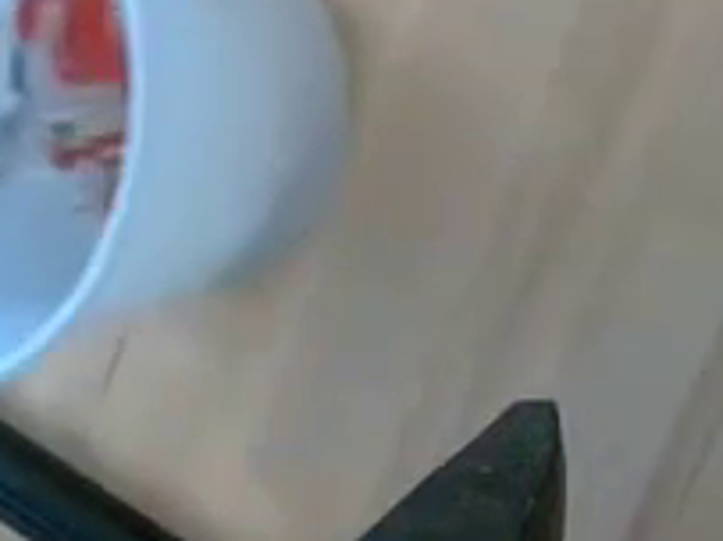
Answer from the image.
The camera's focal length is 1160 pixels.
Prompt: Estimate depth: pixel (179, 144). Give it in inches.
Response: about 10.8 inches

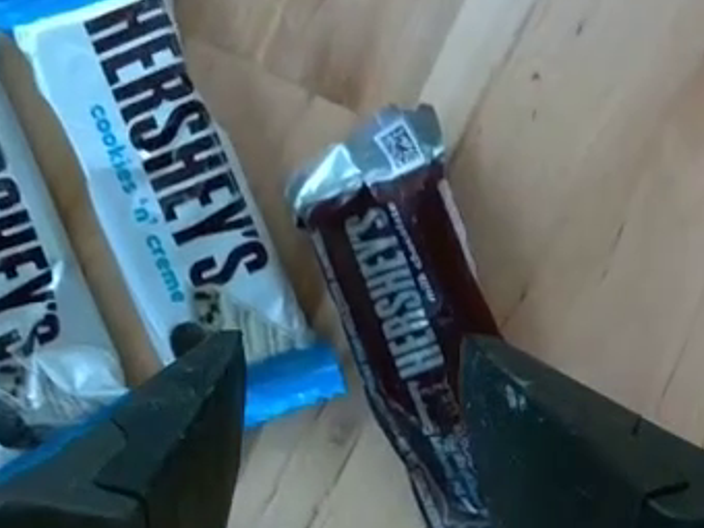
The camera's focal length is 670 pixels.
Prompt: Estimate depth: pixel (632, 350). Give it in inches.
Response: about 5.3 inches

